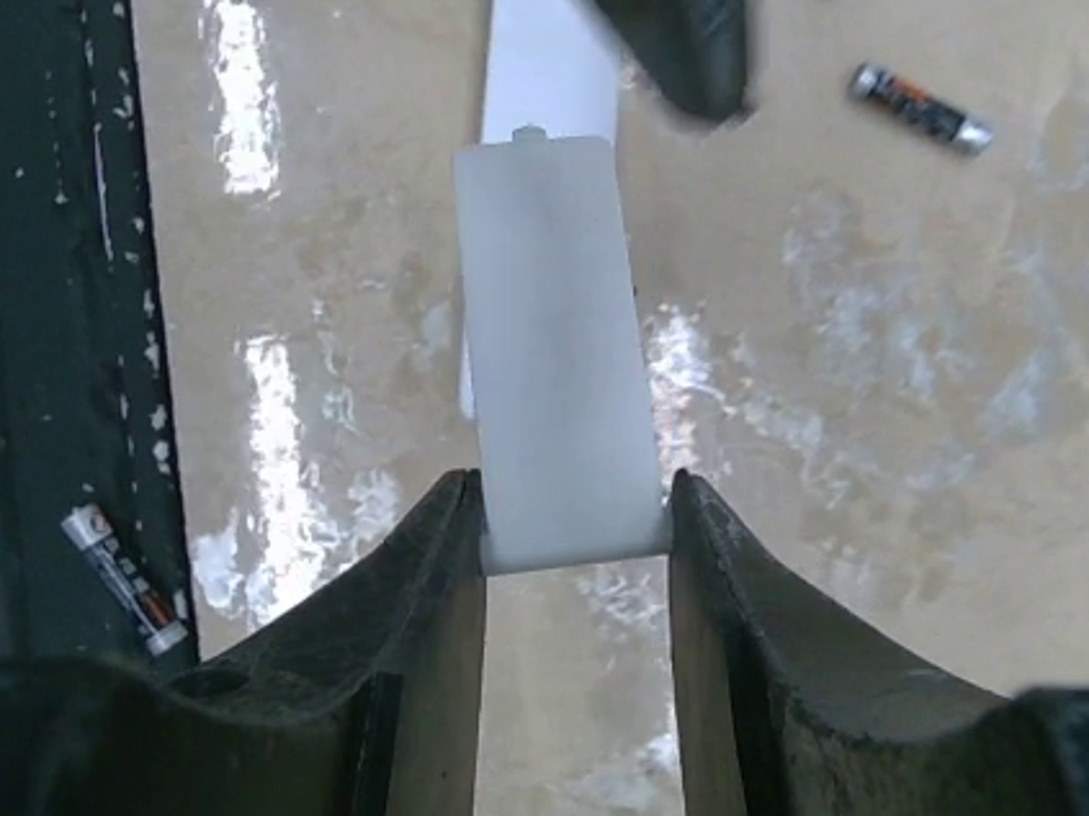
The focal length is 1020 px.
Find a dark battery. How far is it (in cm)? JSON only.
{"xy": [874, 86], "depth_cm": 28.4}
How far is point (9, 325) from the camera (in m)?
0.264
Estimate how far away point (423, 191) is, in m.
0.279
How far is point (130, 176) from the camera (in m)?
0.269
